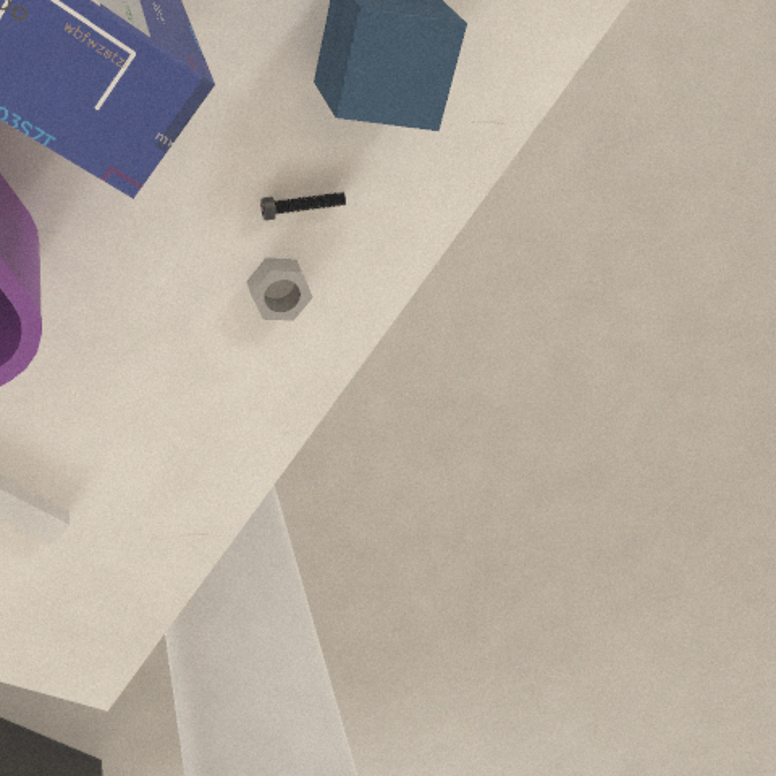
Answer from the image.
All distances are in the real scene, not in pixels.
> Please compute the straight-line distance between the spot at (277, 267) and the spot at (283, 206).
2 centimetres
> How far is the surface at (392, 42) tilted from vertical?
90°
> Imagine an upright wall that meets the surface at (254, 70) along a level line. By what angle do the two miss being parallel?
90°
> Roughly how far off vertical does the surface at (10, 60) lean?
90°
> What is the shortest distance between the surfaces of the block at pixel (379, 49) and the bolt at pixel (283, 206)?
3 centimetres
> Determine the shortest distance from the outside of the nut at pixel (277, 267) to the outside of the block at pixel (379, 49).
6 centimetres
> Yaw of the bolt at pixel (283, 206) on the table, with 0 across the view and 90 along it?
1°
